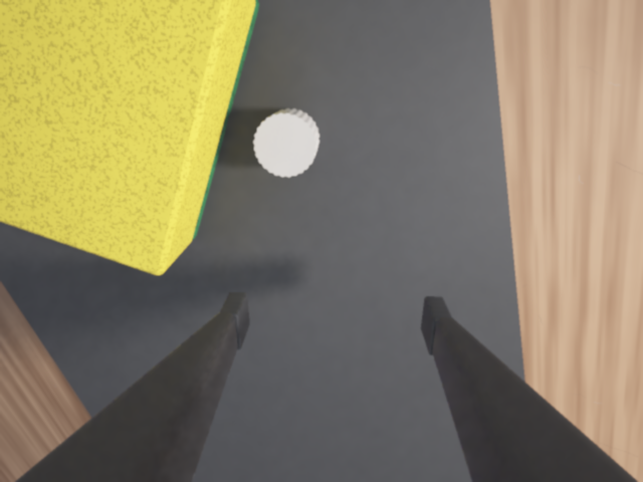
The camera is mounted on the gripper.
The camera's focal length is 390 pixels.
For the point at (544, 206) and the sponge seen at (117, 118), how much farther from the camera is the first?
4.9 centimeters.

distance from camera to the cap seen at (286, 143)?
14.6 centimeters.

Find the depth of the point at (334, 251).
18.7 centimeters.

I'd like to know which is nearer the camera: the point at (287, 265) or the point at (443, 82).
The point at (443, 82).

